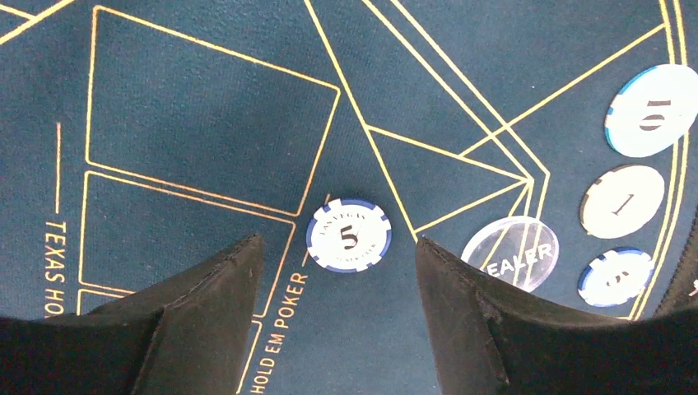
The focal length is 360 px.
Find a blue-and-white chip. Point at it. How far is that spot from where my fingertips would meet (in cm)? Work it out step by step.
Where the fingertips would meet: pixel (336, 243), depth ≈ 14.9 cm
Blue-and-white chip: pixel (350, 230), depth ≈ 16.4 cm
Ahead = object depth - fingertip depth = 16.4 - 14.9 = 1.5 cm
Right of the fingertips ≈ 0.6 cm
Down from the fingertips ≈ -0.4 cm
Straight-line distance = √(ahead² + right² + down²) = √(1.5² + 0.6² + (-0.4)²) = 1.7 cm
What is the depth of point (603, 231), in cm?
18.1
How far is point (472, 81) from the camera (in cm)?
14.3
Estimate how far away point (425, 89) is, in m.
0.14
